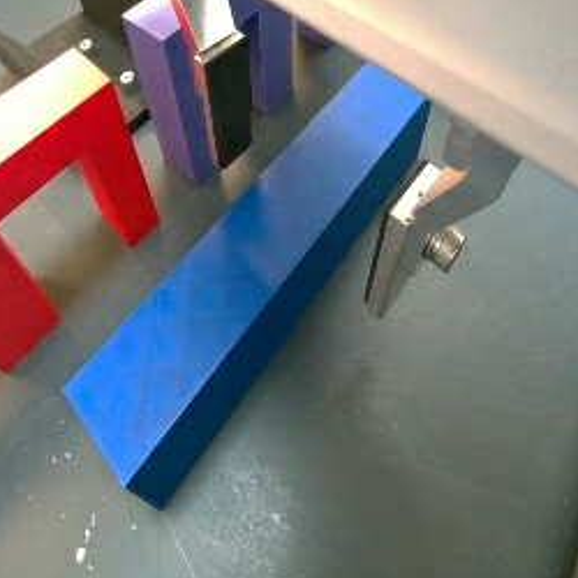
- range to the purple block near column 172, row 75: 167 mm
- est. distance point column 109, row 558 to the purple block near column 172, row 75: 156 mm
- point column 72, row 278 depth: 186 mm
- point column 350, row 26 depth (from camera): 71 mm
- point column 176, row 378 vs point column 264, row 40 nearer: Point column 176, row 378
